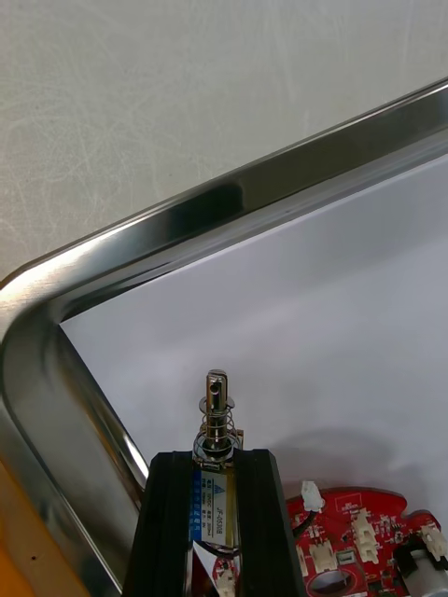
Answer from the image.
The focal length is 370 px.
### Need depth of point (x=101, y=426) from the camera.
About 13.5cm.

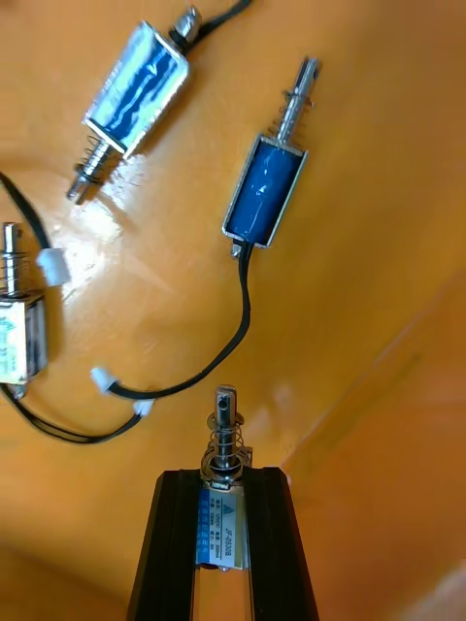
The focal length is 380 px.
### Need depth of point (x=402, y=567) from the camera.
About 10.0cm.

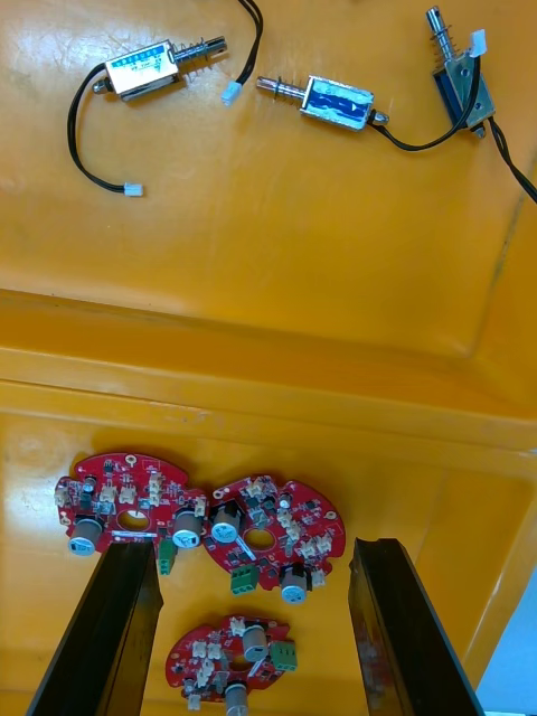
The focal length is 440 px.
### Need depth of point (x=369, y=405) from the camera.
About 18.2cm.

